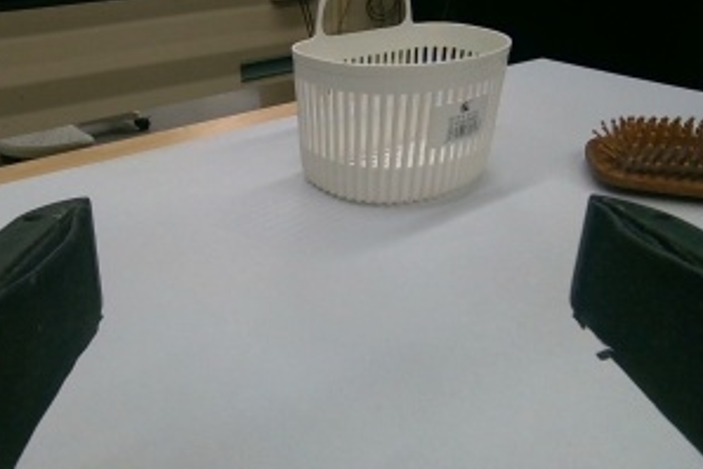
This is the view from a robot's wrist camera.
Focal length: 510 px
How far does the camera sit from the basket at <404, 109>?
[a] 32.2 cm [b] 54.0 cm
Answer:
a
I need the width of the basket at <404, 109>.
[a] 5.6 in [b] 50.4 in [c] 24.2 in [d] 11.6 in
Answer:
a
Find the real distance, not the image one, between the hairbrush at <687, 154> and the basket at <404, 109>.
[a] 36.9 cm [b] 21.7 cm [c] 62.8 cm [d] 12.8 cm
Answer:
b
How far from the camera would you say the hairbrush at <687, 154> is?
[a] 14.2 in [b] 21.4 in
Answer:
a
